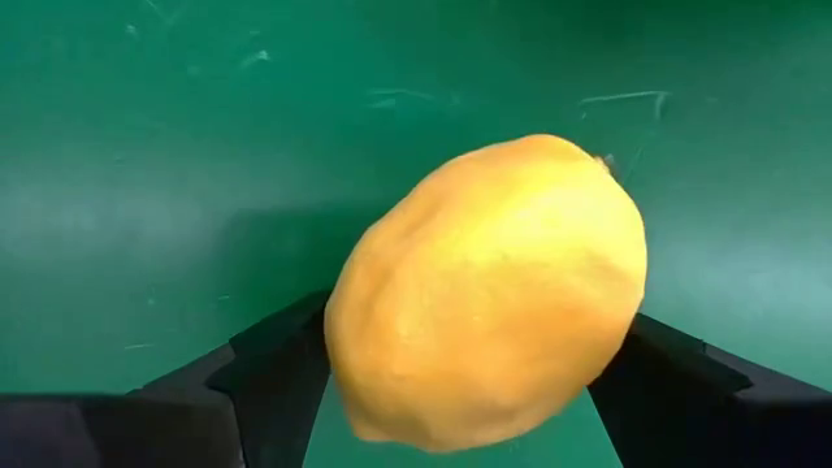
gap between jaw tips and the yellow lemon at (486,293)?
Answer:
4.1 cm from the fingertips.
